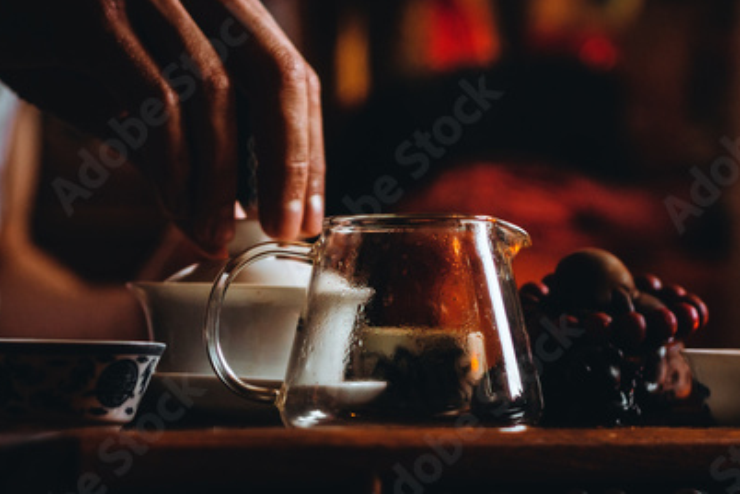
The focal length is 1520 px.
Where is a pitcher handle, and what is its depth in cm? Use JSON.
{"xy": [218, 308], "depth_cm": 53.7}
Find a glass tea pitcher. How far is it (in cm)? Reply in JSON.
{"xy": [400, 327], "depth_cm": 52.4}
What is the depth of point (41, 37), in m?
0.625
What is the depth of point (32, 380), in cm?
52.2
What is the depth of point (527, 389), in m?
0.541
